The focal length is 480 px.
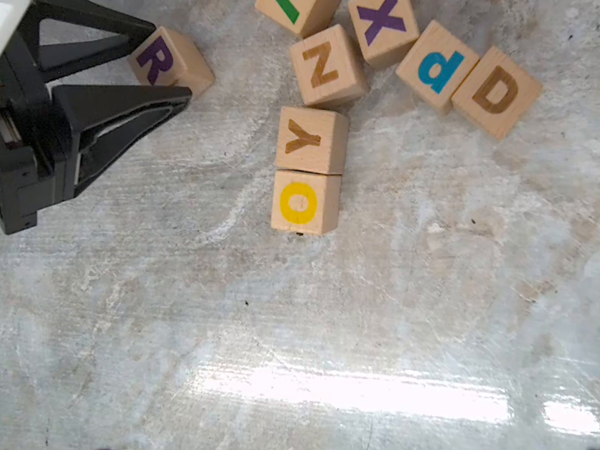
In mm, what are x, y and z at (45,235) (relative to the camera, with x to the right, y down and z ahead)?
(-170, 6, 356)

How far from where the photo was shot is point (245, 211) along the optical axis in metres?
0.297

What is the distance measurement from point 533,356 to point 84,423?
0.976 feet

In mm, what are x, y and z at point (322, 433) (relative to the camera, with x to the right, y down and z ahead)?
(16, 115, 292)

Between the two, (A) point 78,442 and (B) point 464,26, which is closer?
(B) point 464,26

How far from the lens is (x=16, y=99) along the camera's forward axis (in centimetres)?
20.8

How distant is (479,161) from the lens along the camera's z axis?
243mm

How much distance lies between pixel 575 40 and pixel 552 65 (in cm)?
1.5

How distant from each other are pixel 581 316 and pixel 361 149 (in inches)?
5.63

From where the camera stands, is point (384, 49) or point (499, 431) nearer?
point (384, 49)

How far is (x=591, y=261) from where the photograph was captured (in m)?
0.227

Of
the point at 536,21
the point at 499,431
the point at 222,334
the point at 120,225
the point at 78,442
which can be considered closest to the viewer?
the point at 536,21

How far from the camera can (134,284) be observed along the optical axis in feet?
1.090

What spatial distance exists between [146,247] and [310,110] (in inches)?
5.80

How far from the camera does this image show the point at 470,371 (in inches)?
10.04

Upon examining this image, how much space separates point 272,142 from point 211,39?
0.070 metres

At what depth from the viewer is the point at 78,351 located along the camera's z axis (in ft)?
1.161

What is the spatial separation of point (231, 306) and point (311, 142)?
0.115 m

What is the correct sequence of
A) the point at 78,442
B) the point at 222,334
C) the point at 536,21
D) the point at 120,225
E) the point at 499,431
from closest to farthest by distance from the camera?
the point at 536,21 < the point at 499,431 < the point at 222,334 < the point at 120,225 < the point at 78,442

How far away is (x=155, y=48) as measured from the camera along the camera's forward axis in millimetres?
278

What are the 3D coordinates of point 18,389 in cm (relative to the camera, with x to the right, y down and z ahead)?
(-19.5, 10.7, 37.7)

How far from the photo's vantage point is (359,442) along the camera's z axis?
0.929ft

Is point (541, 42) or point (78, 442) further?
point (78, 442)
